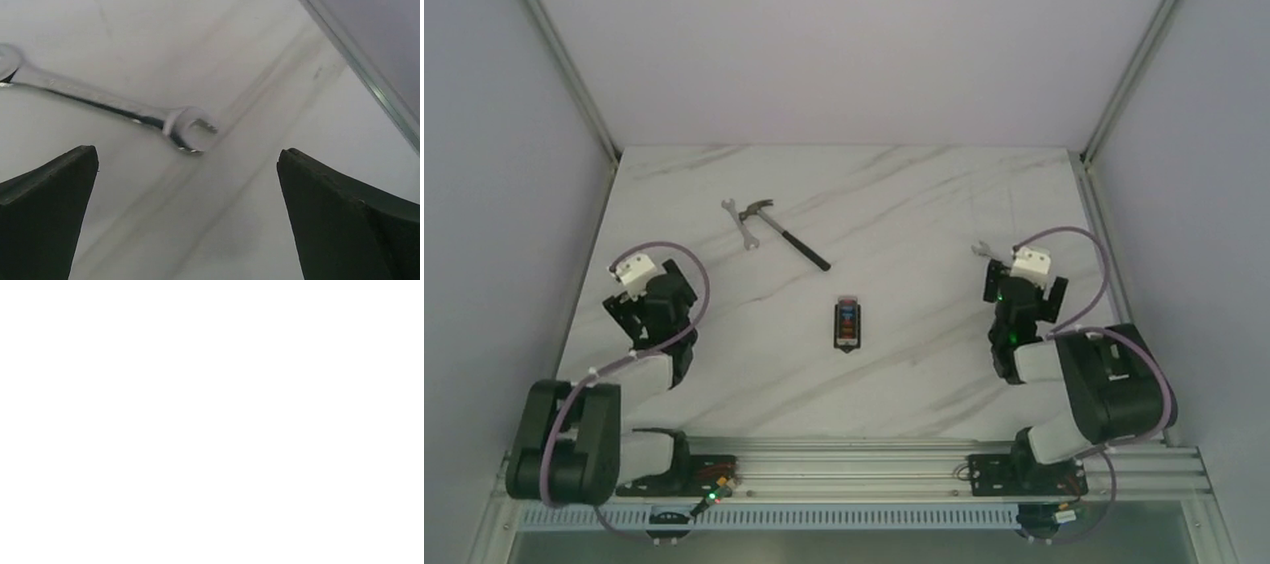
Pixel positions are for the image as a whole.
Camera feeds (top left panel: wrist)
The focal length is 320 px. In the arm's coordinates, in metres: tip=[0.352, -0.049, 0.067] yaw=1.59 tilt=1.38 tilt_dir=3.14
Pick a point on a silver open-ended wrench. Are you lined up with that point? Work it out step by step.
Silver open-ended wrench: at (94, 98)
Going straight down, the gripper lands at: (172, 190)
Error right in the image ≈ -0.056 m
Error up in the image ≈ 0.060 m
Image right, in the arm's axes = (cos(yaw), sin(yaw)) = (cos(1.59), sin(1.59)) = (-0.019, 1.000)
Image up, in the arm's axes = (-sin(yaw), cos(yaw)) = (-1.000, -0.019)
Move = error right × image right + error up × image up = -0.056 × (-0.019, 1.000) + 0.060 × (-1.000, -0.019) = (-0.059, -0.057) m
New position = tip + move = (0.352, -0.049) + (-0.059, -0.057) = (0.293, -0.106) m
Length of the move = √((-0.059)² + (-0.057)²) = 0.082 m
Lined up (within 0.02 m)? 0.082 ≥ 0.02, so no
